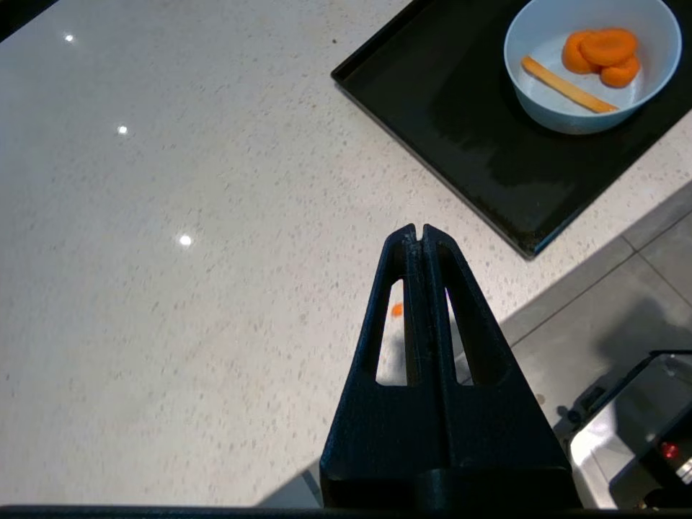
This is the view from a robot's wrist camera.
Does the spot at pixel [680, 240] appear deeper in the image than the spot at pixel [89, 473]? Yes.
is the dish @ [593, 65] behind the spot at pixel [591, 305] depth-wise No.
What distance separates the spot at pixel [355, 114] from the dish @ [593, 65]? 199 mm.
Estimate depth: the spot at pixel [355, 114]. 418 mm.
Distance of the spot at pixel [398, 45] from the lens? 429 mm.
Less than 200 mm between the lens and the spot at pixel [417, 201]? No.
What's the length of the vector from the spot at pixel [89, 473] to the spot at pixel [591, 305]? 1014 mm.
